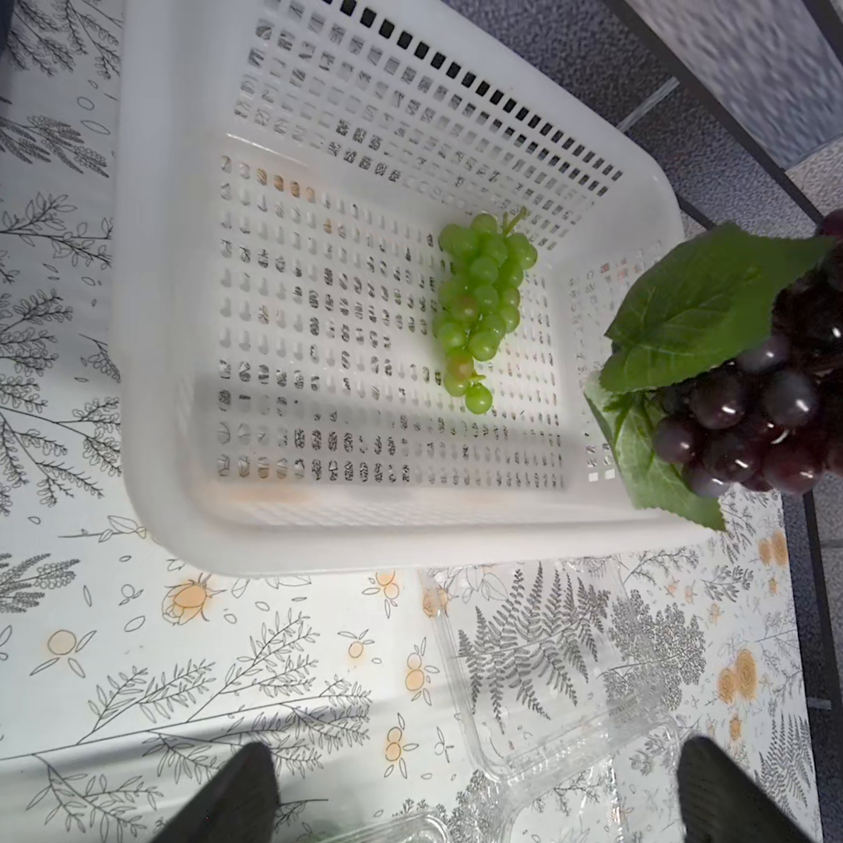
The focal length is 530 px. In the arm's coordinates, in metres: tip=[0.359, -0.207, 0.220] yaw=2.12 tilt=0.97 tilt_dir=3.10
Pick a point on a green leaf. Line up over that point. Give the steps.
Green leaf: at (693, 313)
Where the gripper would land: (201, 679)
Error right in the picture ≈ 0.095 m
Error up in the picture ≈ 0.119 m
Picture right, in the arm's axes = (cos(yaw), sin(yaw)) = (cos(2.12), sin(2.12)) = (-0.522, 0.853)
Picture up, in the arm's axes = (-sin(yaw), cos(yaw)) = (-0.853, -0.522)
Move = error right * picture right + error up * picture up = 0.095 * (-0.522, 0.853) + 0.119 * (-0.853, -0.522) = (-0.151, 0.019) m
Goal = tip + move = (0.359, -0.207) + (-0.151, 0.019) = (0.208, -0.188) m
Distance to move = sqrt((-0.151)^2 + 0.019^2) = 0.152 m
Already lined up (within 0.02 m)? 0.152 >= 0.02, so no
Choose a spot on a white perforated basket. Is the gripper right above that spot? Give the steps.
White perforated basket: at (324, 128)
Where the gripper would land: (201, 679)
Error right in the picture ≈ 0.015 m
Error up in the picture ≈ 0.268 m
Picture right, in the arm's axes = (cos(yaw), sin(yaw)) = (cos(2.12), sin(2.12)) = (-0.522, 0.853)
Picture up, in the arm's axes = (-sin(yaw), cos(yaw)) = (-0.853, -0.522)
Move = error right * picture right + error up * picture up = 0.015 * (-0.522, 0.853) + 0.268 * (-0.853, -0.522) = (-0.236, -0.127) m
Goal = tip + move = (0.359, -0.207) + (-0.236, -0.127) = (0.123, -0.334) m
Distance to move = sqrt((-0.236)^2 + (-0.127)^2) = 0.268 m
Lined up (within 0.02 m)? 0.268 >= 0.02, so no
